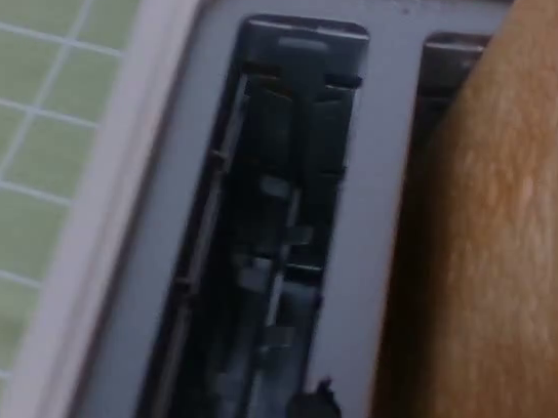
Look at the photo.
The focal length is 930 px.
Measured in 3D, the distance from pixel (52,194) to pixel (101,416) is 228 mm.
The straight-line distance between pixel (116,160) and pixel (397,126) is 63 mm.
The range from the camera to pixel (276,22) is 230 mm.
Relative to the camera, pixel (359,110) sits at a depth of 213 mm.
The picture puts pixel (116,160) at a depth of 205 mm.
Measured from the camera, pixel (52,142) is 403 mm away.
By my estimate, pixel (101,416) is 175 mm from the camera.
